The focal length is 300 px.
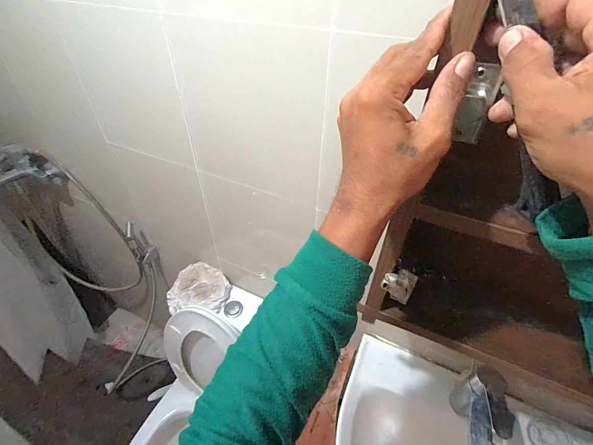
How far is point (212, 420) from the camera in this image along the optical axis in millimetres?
222

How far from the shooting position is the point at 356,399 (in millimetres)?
638

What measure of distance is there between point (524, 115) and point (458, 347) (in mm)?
368

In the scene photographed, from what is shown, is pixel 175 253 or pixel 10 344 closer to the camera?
pixel 10 344

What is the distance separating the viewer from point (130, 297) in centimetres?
151.0

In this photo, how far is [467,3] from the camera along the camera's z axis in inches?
8.31

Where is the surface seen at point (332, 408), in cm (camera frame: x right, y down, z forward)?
(8.5, 43.3, 69.6)

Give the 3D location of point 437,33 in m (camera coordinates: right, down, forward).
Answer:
(0.103, -0.138, 0.218)

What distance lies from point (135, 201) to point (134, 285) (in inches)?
26.10

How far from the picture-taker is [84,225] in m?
1.507

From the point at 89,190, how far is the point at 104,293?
0.770 metres

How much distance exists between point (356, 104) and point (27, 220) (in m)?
1.430

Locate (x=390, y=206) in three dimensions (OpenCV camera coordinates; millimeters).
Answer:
(75, -13, 236)

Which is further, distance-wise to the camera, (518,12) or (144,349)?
(144,349)

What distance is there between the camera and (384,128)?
0.720 ft

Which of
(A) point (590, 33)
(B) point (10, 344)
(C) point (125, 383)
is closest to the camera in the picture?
(A) point (590, 33)

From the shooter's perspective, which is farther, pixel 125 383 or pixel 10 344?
pixel 125 383

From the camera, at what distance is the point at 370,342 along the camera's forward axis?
72.1 cm

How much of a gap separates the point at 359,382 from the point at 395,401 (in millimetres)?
113

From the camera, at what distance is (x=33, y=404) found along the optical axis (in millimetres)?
770

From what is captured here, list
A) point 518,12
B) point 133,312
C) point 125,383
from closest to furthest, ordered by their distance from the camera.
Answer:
1. point 518,12
2. point 125,383
3. point 133,312

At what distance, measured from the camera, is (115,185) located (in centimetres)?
101.7

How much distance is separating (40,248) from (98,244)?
37.9 centimetres
